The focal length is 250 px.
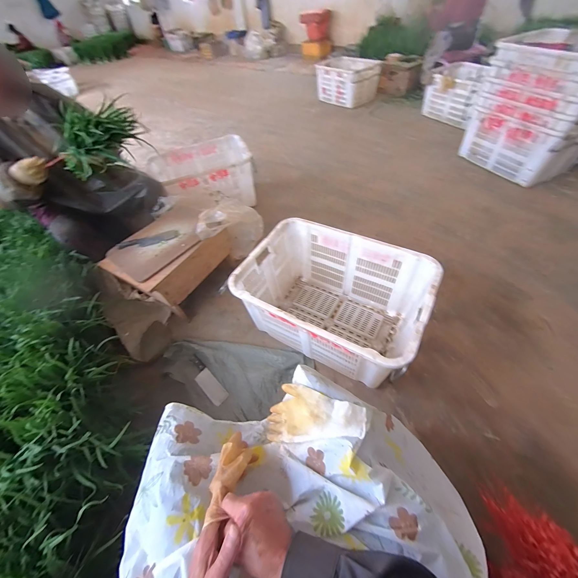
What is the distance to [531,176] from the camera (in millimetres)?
1551

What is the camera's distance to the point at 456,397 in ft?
3.140

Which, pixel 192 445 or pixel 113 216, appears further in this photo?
pixel 113 216

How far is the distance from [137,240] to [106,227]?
26.4 centimetres

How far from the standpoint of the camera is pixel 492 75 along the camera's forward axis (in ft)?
5.135

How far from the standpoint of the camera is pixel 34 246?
1072 mm

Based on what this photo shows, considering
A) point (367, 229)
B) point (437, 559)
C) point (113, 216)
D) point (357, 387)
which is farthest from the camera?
point (367, 229)

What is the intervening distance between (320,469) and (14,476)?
64.9 cm

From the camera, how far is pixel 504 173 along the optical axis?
66.63 inches

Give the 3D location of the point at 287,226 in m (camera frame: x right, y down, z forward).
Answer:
(-0.006, -0.275, 1.118)

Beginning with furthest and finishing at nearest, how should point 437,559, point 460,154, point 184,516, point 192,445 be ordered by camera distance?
point 460,154 → point 192,445 → point 184,516 → point 437,559

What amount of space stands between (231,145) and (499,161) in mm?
1816

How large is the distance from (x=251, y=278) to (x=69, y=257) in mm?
770

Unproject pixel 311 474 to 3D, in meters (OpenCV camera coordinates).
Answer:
(0.042, 0.355, 0.484)

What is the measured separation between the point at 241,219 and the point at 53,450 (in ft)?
3.351

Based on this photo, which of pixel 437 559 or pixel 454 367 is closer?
pixel 437 559

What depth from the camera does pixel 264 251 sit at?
3.507 ft

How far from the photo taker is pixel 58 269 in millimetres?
1012

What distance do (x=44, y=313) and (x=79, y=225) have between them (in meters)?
0.482

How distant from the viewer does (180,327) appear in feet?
4.057

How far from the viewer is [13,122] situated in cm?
98.0

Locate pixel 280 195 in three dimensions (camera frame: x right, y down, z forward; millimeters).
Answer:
(-66, -694, 1872)

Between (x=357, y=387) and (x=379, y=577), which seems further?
(x=357, y=387)
